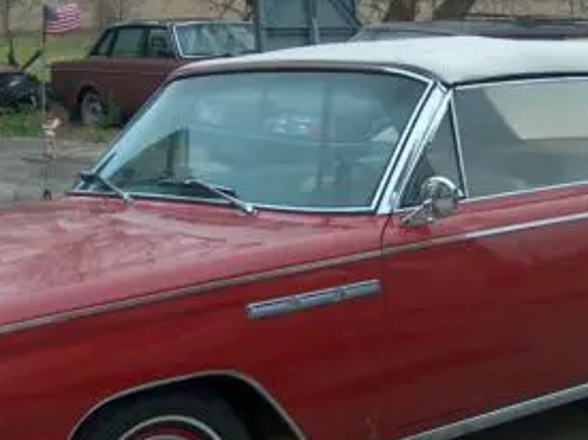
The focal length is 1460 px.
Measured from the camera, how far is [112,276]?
4060 millimetres

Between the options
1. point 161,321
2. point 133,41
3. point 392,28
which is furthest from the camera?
point 133,41

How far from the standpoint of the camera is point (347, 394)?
176 inches

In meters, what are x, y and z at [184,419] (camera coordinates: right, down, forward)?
(-0.31, 0.57, 4.17)

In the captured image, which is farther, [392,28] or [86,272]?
[392,28]

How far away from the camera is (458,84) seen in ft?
16.8

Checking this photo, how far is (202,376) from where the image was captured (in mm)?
4160

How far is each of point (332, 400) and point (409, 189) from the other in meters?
0.78

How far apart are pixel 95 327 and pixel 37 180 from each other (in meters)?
11.5

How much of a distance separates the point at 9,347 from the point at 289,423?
975 mm

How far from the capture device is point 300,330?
14.3ft

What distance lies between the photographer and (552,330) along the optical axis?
16.7 feet

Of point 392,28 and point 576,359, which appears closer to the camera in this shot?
point 576,359

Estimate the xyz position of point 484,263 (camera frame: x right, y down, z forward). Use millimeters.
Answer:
(633, 146, 4857)

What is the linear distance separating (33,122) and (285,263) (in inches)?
698

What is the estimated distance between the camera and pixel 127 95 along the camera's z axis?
2048 centimetres

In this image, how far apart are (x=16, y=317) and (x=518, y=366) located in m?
1.93

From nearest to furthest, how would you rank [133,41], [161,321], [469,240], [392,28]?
[161,321] → [469,240] → [392,28] → [133,41]

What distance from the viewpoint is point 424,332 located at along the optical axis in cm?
467

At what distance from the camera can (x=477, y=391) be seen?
4867 millimetres

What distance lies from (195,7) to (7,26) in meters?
6.73

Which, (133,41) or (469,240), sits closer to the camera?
(469,240)

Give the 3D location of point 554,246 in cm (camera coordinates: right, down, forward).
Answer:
(91, 9, 511)
